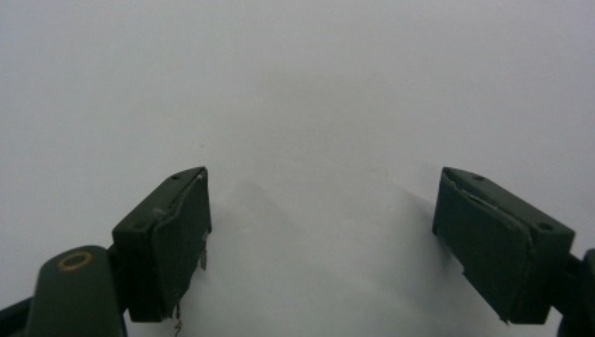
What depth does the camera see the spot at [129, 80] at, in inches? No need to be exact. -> 6 in.
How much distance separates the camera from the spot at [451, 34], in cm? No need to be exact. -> 16 cm.
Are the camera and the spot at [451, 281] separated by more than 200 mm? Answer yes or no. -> No.
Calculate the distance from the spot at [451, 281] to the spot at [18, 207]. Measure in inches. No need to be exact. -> 6 in.
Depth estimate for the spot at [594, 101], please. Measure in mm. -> 144 mm.
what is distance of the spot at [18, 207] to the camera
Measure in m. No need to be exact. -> 0.11 m.
